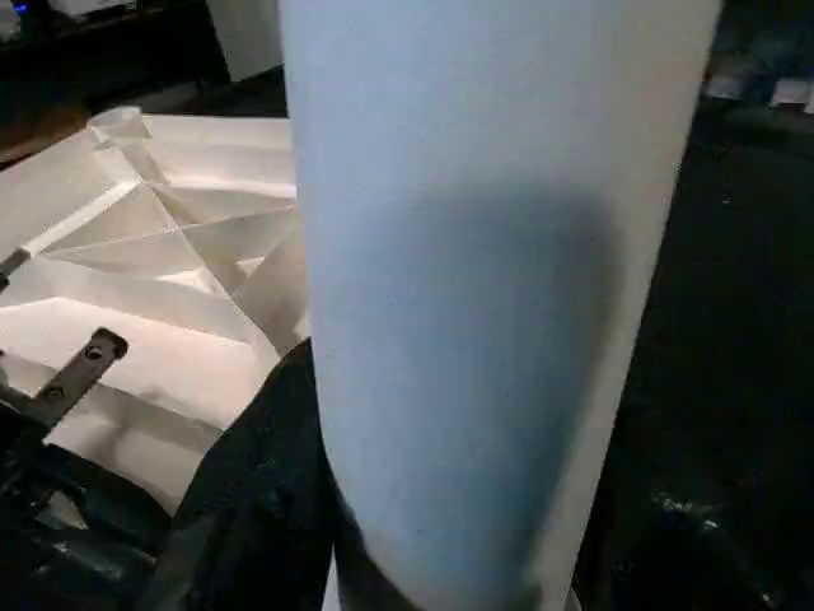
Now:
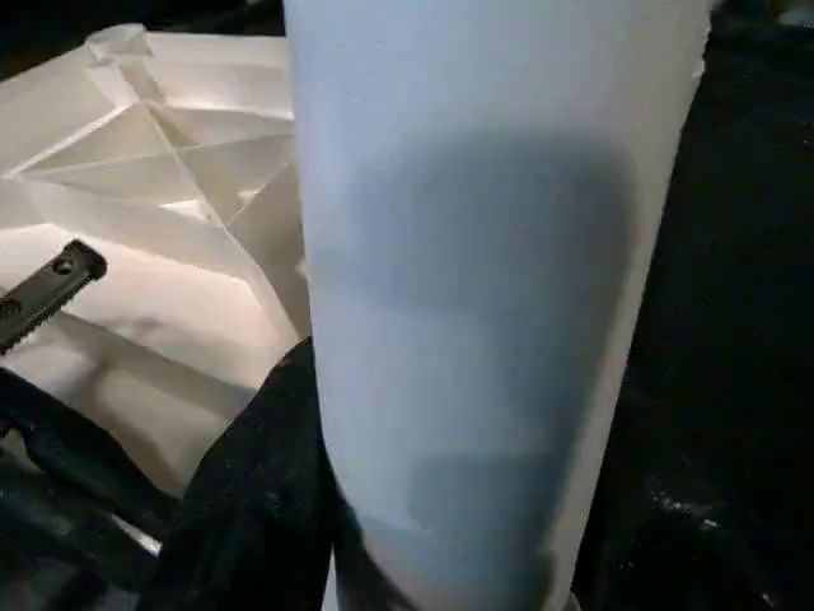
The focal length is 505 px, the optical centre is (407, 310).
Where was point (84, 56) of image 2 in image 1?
[86, 139]
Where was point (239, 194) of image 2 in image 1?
[241, 266]
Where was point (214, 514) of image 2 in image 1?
on the gripper
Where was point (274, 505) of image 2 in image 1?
on the gripper
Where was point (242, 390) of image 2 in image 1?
hidden
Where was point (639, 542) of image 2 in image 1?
on the gripper
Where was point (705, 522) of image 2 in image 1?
on the gripper
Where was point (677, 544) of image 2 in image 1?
on the gripper
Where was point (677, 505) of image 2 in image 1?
on the gripper
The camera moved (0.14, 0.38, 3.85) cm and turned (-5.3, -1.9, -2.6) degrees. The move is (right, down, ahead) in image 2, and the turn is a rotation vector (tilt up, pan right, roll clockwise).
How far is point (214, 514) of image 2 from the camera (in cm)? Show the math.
Same point in image 1: it moves with the camera, so can't triangulate
Depth by eye ~ 5.9 cm
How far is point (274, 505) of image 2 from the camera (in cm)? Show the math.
Same point in image 1: it moves with the camera, so can't triangulate
Depth by eye ~ 6.1 cm
